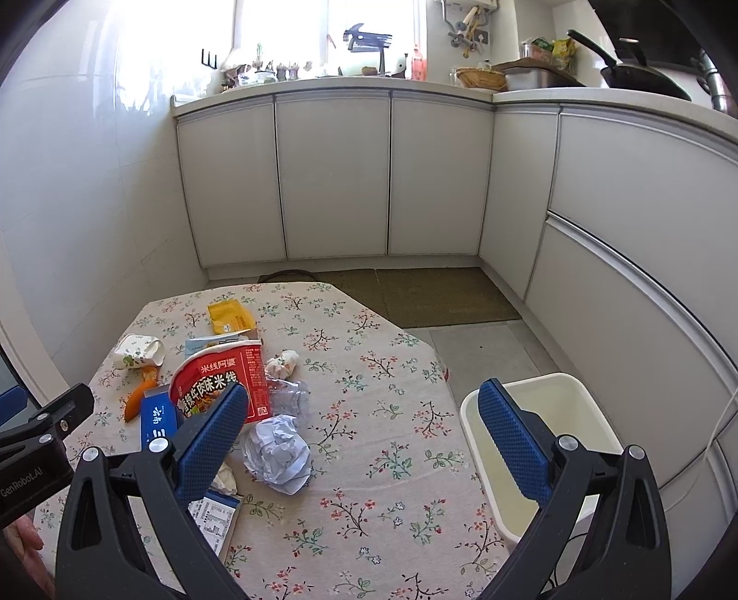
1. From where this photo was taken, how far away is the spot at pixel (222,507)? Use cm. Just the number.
20.3
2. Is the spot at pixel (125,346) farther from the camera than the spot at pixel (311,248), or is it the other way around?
spot at pixel (311,248)
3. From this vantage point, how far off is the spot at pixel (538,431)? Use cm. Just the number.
7.0
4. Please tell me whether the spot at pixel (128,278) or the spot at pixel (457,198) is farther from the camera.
spot at pixel (457,198)
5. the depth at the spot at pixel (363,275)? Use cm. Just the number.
117.0
